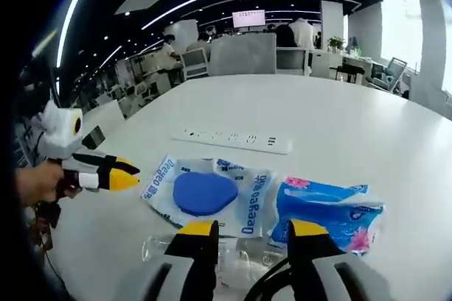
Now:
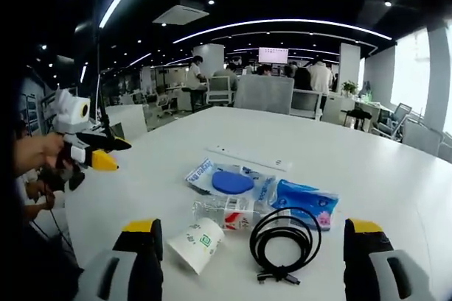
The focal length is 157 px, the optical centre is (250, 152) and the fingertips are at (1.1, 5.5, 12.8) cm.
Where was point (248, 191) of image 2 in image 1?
[228, 206]
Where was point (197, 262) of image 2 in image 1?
out of view
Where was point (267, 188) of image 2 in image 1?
[259, 201]
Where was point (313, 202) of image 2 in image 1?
[342, 215]
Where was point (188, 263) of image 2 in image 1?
out of view
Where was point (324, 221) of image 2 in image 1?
[360, 244]
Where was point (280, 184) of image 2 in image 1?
[282, 194]
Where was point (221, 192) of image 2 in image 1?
[187, 214]
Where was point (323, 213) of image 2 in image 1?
[358, 232]
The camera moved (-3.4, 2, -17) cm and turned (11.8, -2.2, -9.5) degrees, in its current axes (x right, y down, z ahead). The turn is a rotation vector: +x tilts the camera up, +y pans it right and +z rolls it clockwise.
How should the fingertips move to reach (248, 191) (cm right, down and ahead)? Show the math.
In image 1: (228, 206)
Lens distortion: small
Corrected for the turn = (228, 206) rotated by (-11.8, 2.2, 9.5) degrees = (220, 240)
Shift in y = 240 - 191 = 49 px
Pixels from centre = 240 - 152 = 88 px
Depth = (focal length × move down - pixels from centre × move ahead) / shift = (157 × 2 - 88 × (-17)) / 49 = (314 - (-1496)) / 49 = 1810 / 49 = 36.9 cm
Right of the camera ≈ -0.5 cm
Down from the camera ≈ 9.5 cm
Offset = (right, down, depth) - fingertips = (-0.5, 9.5, 36.9) - (1.1, 5.5, 12.8) = (-1.6, 4.0, 24.1) cm
Is that point where the fingertips would close? no
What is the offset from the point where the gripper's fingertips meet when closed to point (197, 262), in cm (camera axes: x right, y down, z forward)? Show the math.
In image 1: out of view, so can't triangulate
Depth ≈ 16.9 cm
Right of the camera ≈ -7.3 cm
Down from the camera ≈ 15.4 cm
Offset = (right, down, depth) - fingertips = (-7.3, 15.4, 16.9) - (1.1, 5.5, 12.8) = (-8.4, 9.9, 4.1) cm
Is that point where the fingertips would close? no
